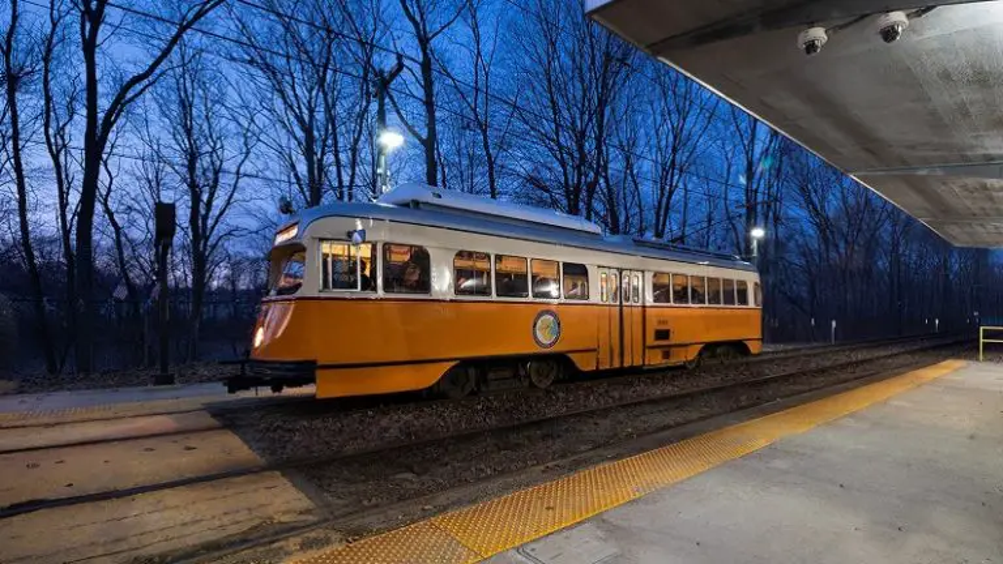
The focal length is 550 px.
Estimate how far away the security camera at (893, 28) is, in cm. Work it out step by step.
Edge pixels: (892, 11), (892, 43)
Actual size ≈ 27.3 cm
Size in the image = 43 − 11 = 32 px
Depth = focal length × actual size ÷ size in the image = 550 × 27.3 ÷ 32 = 469.2 cm
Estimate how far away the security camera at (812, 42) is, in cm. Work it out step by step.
Edge pixels: (797, 40), (827, 40)
Actual size ≈ 28.8 cm
Size in the image = 827 − 797 = 30 px
Depth = focal length × actual size ÷ size in the image = 550 × 28.8 ÷ 30 = 528.0 cm
